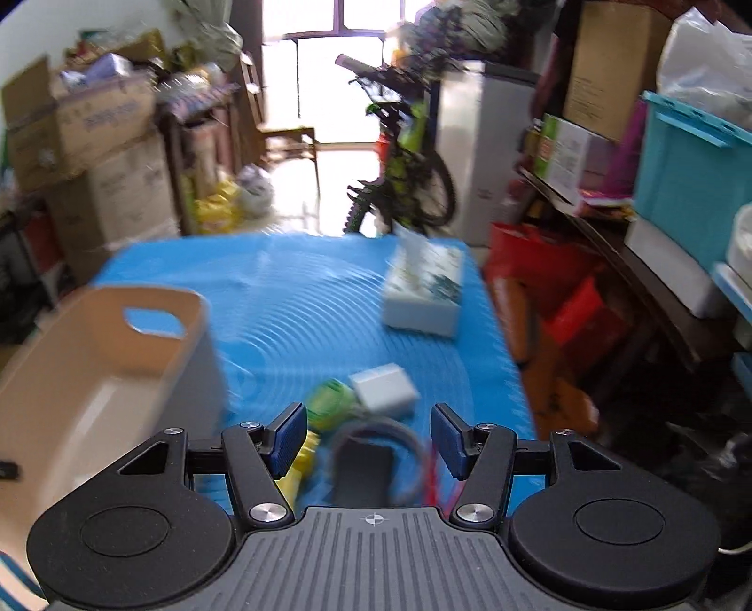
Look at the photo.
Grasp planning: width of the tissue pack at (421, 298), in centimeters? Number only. 8.9
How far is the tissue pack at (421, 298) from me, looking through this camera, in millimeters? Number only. 386
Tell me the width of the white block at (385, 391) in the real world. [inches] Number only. 2.0
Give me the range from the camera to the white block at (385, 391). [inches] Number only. 12.5
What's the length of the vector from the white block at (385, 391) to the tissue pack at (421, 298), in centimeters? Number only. 12.1
